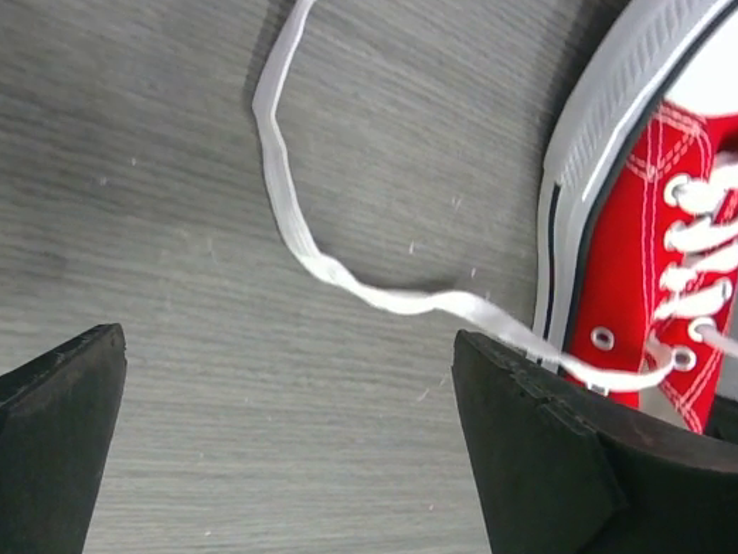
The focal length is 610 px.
[request] Need depth of pixel <500, 407> from the camera.
[reply] 12.1 cm.
[request] How much farther into the scene does pixel <538, 194> lie than pixel <325, 111>?
[reply] 6.5 cm.
[request] please estimate depth for pixel <97, 204>
[reply] 15.2 cm.
[request] Range to pixel <337, 240>?
[reply] 20.0 cm.
[request] From where this photo was taken, how far away is pixel <619, 3>?
[reply] 22.4 cm.
[request] How far away does pixel <393, 520> sit from the point where this was shot?
[reply] 28.4 cm.
[request] What's the straight distance from pixel <393, 520> over to pixel <337, 240>?
[reply] 15.1 cm.
